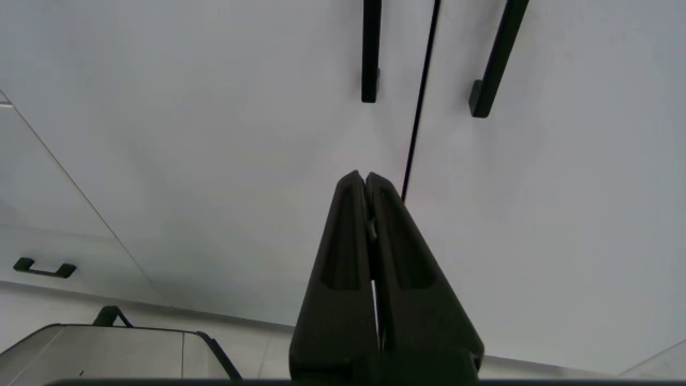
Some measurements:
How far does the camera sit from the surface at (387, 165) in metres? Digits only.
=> 0.286
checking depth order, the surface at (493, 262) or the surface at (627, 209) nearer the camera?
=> surface at (627, 209)
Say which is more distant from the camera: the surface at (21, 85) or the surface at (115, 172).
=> surface at (115, 172)
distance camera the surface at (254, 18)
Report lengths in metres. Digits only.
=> 0.211
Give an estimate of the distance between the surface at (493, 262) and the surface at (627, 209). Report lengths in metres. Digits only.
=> 0.126
